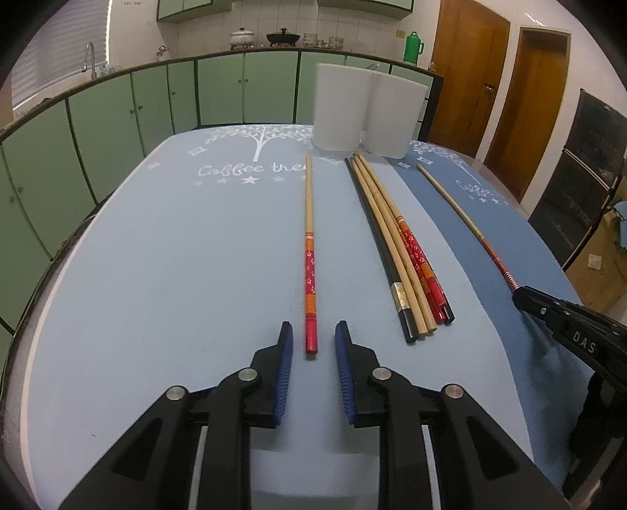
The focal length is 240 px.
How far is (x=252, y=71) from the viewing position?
4.789 ft

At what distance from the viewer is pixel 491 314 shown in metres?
0.144

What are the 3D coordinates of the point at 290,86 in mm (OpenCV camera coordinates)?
(-189, -1483, 1567)

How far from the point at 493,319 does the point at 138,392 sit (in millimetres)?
237

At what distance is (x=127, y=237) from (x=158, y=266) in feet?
0.190

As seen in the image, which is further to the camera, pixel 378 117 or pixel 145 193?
pixel 378 117

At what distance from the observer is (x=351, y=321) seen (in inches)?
5.31

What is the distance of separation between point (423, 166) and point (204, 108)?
7.378ft

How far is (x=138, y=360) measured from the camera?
3.97 inches

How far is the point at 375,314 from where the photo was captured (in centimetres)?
13.9

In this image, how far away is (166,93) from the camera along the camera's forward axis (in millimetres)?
1182

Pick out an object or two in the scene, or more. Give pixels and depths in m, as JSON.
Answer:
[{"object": "red-ended bamboo chopstick", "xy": [310, 243], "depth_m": 0.167}, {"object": "light blue mat", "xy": [157, 275], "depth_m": 0.141}]

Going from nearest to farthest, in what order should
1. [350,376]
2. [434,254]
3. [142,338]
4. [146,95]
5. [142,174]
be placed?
[350,376], [142,338], [434,254], [142,174], [146,95]

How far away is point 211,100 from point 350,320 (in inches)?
92.54

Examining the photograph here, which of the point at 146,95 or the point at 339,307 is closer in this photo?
the point at 339,307

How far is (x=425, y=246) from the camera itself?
0.609 ft

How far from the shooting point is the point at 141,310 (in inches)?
4.79

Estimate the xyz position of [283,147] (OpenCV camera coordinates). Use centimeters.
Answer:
(-4.1, -16.1, 29.5)
